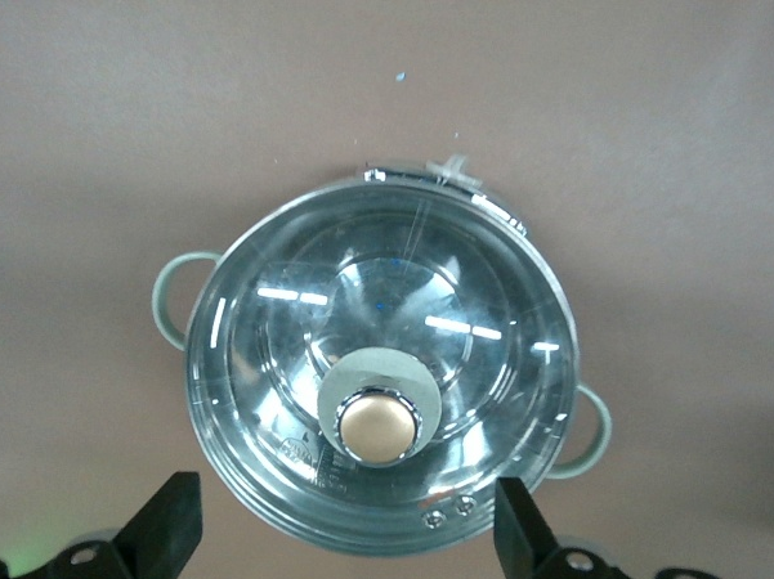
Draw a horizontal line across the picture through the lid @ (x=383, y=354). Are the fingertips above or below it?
below

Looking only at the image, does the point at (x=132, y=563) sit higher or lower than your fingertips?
lower

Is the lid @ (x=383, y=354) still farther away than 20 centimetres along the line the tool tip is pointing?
no

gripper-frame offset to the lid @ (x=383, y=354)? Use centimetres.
1.2 right, then 3.2 up, then 10.7 forward

